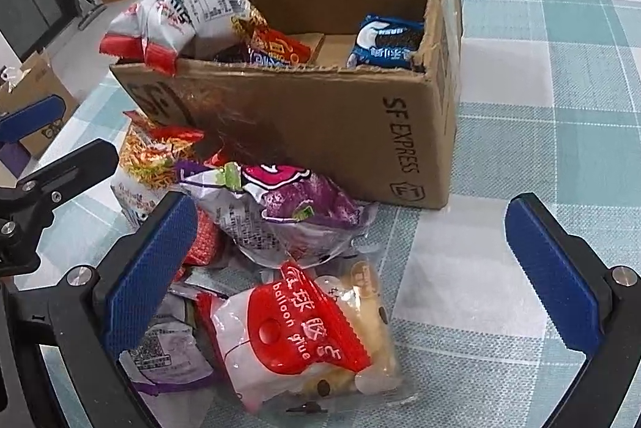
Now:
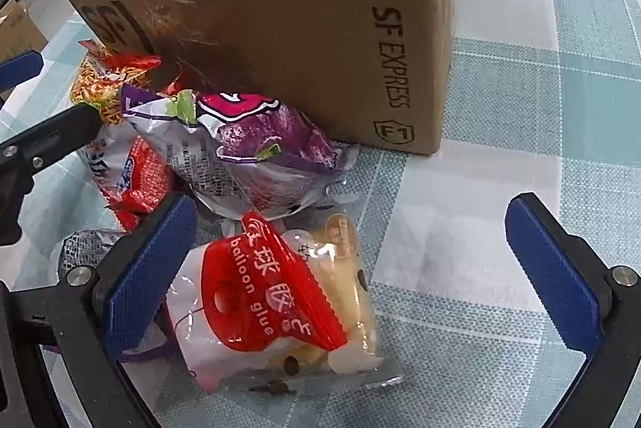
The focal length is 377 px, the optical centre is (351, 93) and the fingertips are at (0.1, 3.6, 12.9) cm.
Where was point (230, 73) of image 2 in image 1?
[266, 146]
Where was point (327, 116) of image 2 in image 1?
[350, 179]
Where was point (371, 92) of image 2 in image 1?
[386, 161]
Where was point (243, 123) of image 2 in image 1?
[282, 191]
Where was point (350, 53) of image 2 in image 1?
[367, 131]
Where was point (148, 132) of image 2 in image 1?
[201, 198]
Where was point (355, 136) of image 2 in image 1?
[375, 196]
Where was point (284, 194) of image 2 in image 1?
[317, 246]
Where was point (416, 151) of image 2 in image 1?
[427, 206]
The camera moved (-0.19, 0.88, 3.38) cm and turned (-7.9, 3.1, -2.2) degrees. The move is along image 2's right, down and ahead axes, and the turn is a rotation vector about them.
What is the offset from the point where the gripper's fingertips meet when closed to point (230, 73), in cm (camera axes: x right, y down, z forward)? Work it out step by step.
In image 1: (266, 146)
Lens distortion: too large to triangulate
Depth ~ 18.4 cm
Right of the camera ~ -6.1 cm
Down from the camera ~ -1.0 cm
Offset = (right, down, depth) - fingertips = (-6.1, -1.0, 18.4) - (0.1, 3.6, 12.9) = (-6.2, -4.6, 5.5) cm
Between the fingers? no
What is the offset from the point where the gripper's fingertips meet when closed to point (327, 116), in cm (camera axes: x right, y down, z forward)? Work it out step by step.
In image 1: (350, 179)
Lens distortion: too large to triangulate
Depth ~ 19.0 cm
Right of the camera = (x - centre x) * depth / focal length = (327 - 351) * 19.0 / 377 = -1.2 cm
Down from the camera = (y - centre y) * depth / focal length = (116 - 93) * 19.0 / 377 = 1.2 cm
Offset = (right, down, depth) - fingertips = (-1.2, 1.2, 19.0) - (0.1, 3.6, 12.9) = (-1.3, -2.4, 6.1) cm
Between the fingers? no
